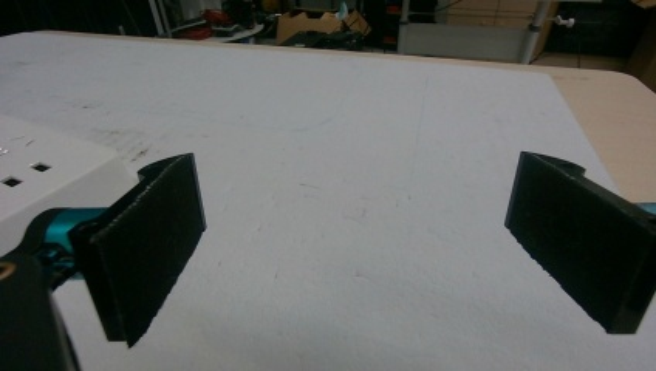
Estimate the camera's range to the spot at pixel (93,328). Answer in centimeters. 13.6 cm
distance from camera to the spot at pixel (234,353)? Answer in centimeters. 12.8 cm
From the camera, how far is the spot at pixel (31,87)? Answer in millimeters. 357 mm
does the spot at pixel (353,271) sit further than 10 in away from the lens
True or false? false
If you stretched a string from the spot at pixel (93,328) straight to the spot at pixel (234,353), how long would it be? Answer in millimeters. 61 mm
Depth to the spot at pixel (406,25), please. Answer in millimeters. 1713 mm
